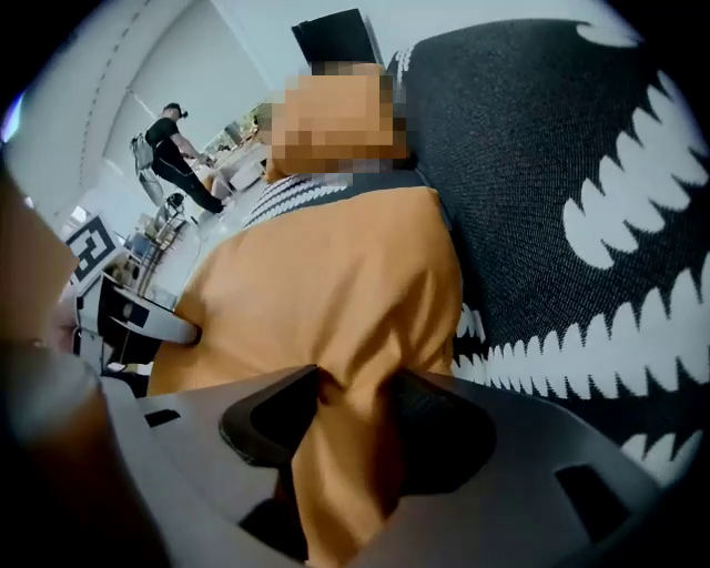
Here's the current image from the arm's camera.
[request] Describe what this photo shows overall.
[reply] A wide-angle view from a gripper shows its grey jaws around a mustard-orange fabric item, with a dark, white-patterned fabric item beside it. In the background, a person in dark clothes wearing a backpack and something on their head stands in a bright room with pale walls. Part of the picture near the top is pixelated.
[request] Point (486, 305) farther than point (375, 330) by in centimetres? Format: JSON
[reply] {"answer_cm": 6.0}
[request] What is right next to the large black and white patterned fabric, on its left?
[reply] The mustard-orange fabric item
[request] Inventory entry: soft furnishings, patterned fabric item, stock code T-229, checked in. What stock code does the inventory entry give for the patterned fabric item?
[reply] The stock code is T-229.
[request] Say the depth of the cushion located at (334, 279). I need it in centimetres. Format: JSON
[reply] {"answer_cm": 11.9}
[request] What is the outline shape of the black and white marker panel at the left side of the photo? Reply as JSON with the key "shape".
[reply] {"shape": "square"}
